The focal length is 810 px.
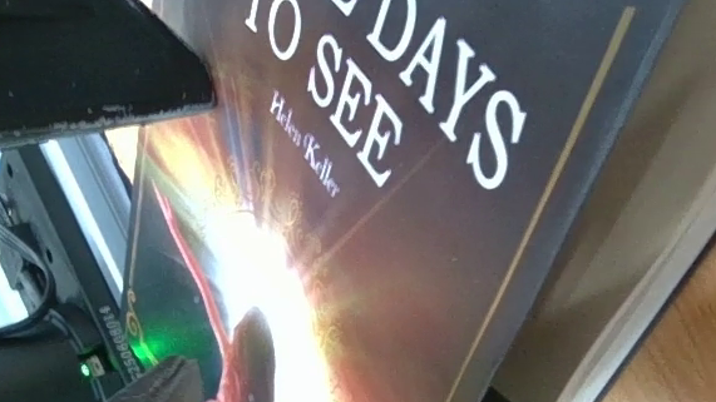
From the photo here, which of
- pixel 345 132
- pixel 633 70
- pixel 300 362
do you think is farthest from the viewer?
pixel 300 362

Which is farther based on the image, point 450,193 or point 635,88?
point 450,193

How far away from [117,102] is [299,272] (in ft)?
0.17

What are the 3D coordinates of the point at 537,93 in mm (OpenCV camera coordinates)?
(24, -14, 113)

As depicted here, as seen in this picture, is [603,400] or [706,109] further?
[603,400]

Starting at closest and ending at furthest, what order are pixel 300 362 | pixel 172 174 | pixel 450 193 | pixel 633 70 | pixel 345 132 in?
pixel 633 70
pixel 450 193
pixel 345 132
pixel 300 362
pixel 172 174

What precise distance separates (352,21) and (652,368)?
0.255 ft

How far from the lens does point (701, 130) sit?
118mm

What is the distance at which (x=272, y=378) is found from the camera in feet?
0.60

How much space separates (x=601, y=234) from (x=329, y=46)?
0.196 feet

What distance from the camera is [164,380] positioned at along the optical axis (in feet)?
0.41

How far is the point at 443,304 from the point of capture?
0.13m

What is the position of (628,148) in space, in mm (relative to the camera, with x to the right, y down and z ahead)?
(41, -8, 127)

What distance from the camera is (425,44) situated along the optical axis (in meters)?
0.13

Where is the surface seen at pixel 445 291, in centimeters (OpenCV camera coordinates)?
(1.4, 1.5, 13.0)

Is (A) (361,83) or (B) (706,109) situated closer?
(B) (706,109)

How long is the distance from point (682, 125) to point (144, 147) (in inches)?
6.05

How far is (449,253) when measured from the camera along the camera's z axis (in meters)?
0.13

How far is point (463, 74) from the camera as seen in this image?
124mm

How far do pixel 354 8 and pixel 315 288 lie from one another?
55 millimetres

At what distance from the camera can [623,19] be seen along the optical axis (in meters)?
0.10

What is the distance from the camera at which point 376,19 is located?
0.461ft

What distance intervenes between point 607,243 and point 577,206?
0.090 feet
